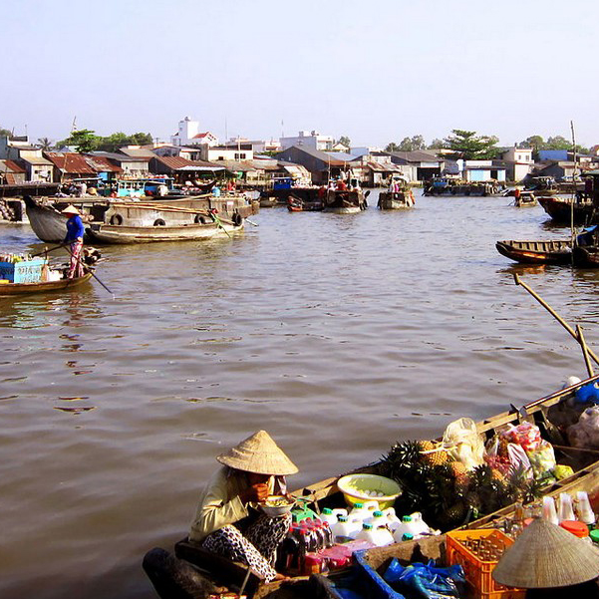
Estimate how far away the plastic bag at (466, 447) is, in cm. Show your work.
Edges: (452, 421), (476, 468)
Real size ≈ 34.1 cm
Size in the image = √((476 - 452)² + (468 - 421)²) = 53 px
Focal length ≈ 880 px
Depth = focal length × real size / size in the image = 880 × 34.1 / 53 = 566.2 cm
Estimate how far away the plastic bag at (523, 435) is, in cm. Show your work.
Edges: (506, 441), (539, 429)
Real size ≈ 24.0 cm
Size in the image = √((539 - 506)² + (441 - 429)²) = 35 px
Depth = focal length × real size / size in the image = 880 × 24.0 / 35 = 603.4 cm
